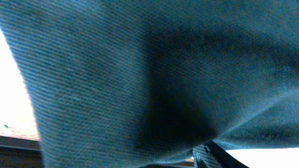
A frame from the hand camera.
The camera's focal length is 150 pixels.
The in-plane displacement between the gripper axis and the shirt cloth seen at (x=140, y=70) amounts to 0.003 m left and 0.047 m up.
